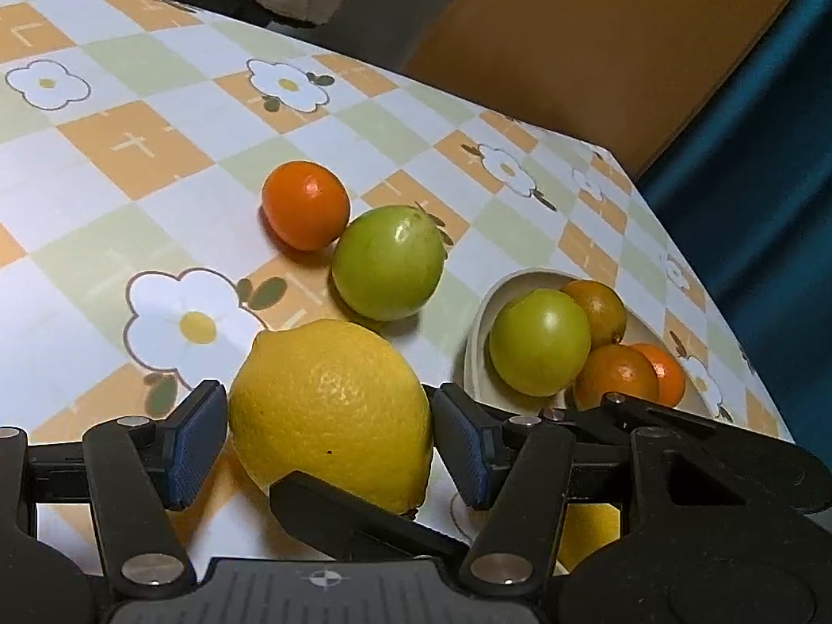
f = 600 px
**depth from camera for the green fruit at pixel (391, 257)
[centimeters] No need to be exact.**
23 centimeters

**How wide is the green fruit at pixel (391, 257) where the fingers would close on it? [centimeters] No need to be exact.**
5 centimeters

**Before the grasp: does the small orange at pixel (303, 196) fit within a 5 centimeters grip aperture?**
yes

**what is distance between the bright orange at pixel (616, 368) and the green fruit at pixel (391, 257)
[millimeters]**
120 millimeters

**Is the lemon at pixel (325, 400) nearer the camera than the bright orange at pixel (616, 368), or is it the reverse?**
the lemon

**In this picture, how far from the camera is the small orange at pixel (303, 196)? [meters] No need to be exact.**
0.24 meters

